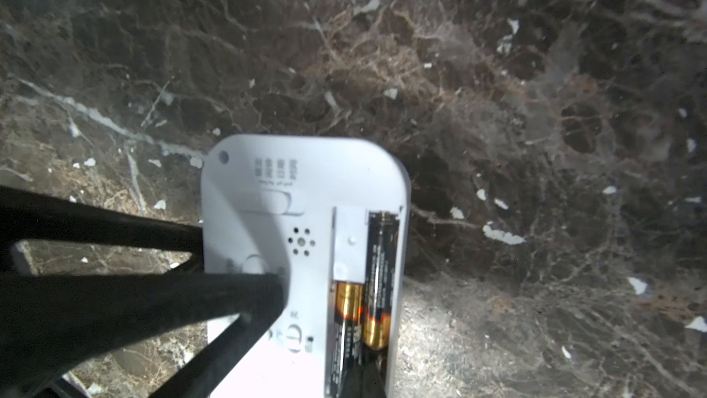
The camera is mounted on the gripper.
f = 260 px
**Estimate the gripper-frame move that brings the fingertips to the inner battery seen at (347, 309). I need it in inches. Tell me briefly.**
Should be 0 in left, 1 in up and 0 in forward.

**Moving forward 1.1 in along where it's aimed, does the hand stay short of the outer battery seen at (382, 264)?**
No

**Within 2 in, is the end effector aimed at the outer battery seen at (382, 264)?**
Yes

